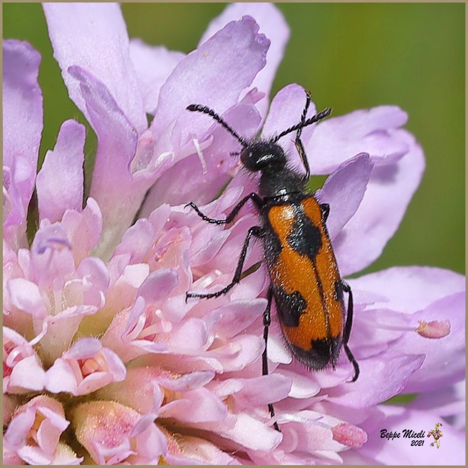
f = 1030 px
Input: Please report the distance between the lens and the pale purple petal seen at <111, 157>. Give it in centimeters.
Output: 4.4 cm
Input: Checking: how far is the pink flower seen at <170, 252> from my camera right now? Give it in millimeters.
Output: 44 mm
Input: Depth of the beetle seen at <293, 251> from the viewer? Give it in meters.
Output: 0.047 m
